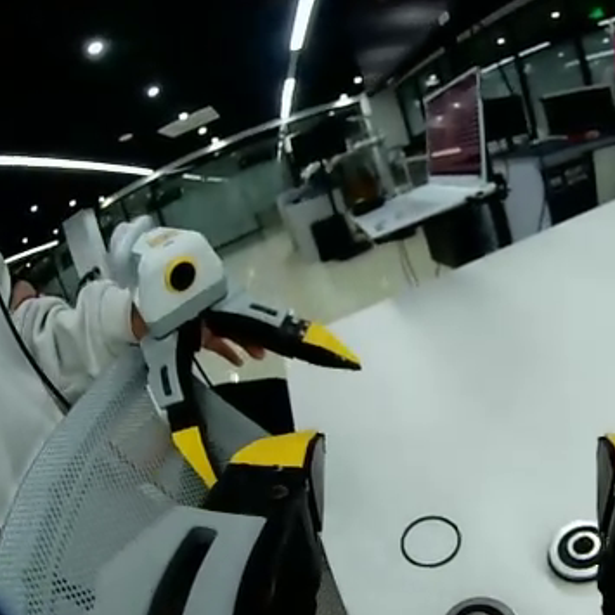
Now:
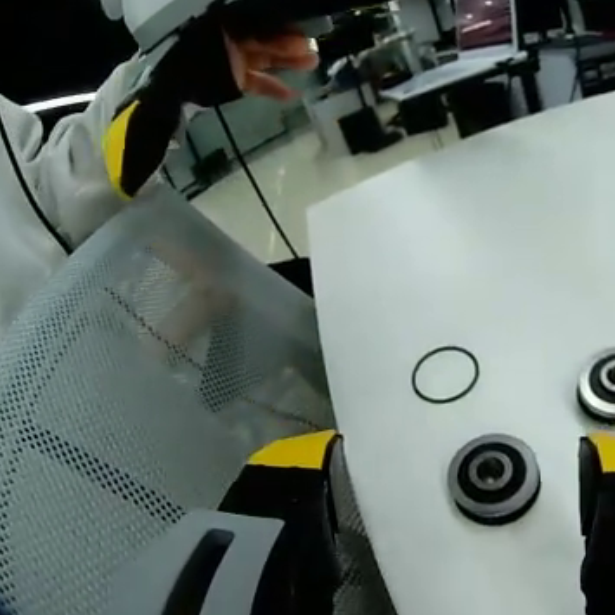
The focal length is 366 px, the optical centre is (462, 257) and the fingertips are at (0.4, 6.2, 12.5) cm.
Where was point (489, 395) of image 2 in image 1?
[471, 560]
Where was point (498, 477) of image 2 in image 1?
out of view
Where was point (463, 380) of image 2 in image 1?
[447, 547]
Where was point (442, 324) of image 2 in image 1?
[425, 484]
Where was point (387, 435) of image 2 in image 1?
[382, 595]
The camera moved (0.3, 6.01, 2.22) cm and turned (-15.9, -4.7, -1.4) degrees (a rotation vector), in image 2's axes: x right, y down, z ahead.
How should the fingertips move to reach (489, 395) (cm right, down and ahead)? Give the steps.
Same point in image 1: (471, 560)
Lens distortion: too large to triangulate
Estimated depth ~ 19.8 cm
Right of the camera ~ 1.6 cm
Down from the camera ~ 7.9 cm
From the fingertips = (right, down, depth) - fingertips = (1.6, 7.9, 19.8) - (0.4, 6.2, 12.5) = (1.2, 1.7, 7.3) cm
Would closing now pinch that exact spot? no
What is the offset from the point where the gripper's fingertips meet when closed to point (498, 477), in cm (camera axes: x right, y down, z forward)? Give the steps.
Same point in image 1: out of view, so can't triangulate
Estimated depth ~ 14.0 cm
Right of the camera ~ 1.6 cm
Down from the camera ~ 9.7 cm
From the fingertips = (right, down, depth) - fingertips = (1.6, 9.7, 14.0) - (0.4, 6.2, 12.5) = (1.2, 3.5, 1.5) cm
Would closing now pinch that exact spot? no
